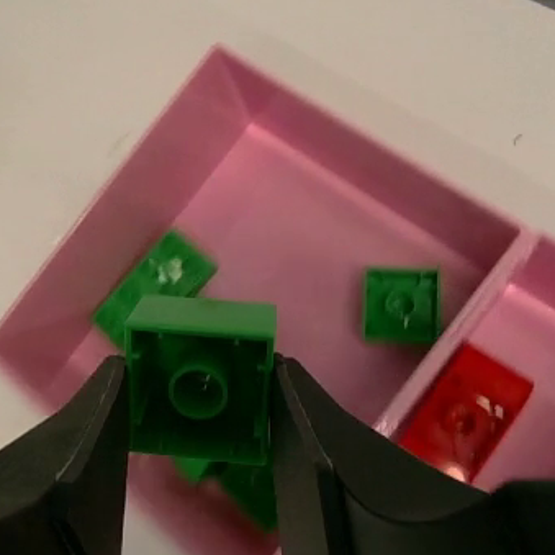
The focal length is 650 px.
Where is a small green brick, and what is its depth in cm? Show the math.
Location: (403, 300)
Endpoints: (364, 306), (439, 306)
Span in pixels = 439 - 364 = 75 px
Actual span ≈ 3.1 cm
Depth = focal length · actual span / span in pixels = 650 · 3.1 / 75 = 26.9 cm
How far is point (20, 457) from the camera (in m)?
0.087
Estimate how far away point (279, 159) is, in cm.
33.2
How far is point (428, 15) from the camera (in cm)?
33.3
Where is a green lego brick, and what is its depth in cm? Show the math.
Location: (198, 354)
Endpoints: (192, 457), (203, 299)
Span in pixels = √((203 - 192)² + (457 - 299)²) = 158 px
Actual span ≈ 3.7 cm
Depth = focal length · actual span / span in pixels = 650 · 3.7 / 158 = 15.2 cm
